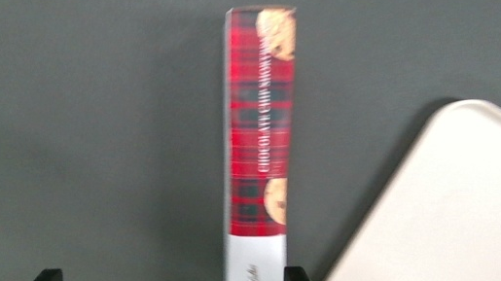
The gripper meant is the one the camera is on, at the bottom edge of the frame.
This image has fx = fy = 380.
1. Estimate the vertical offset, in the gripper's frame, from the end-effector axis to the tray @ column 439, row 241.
69 millimetres down
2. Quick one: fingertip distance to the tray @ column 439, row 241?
313 millimetres
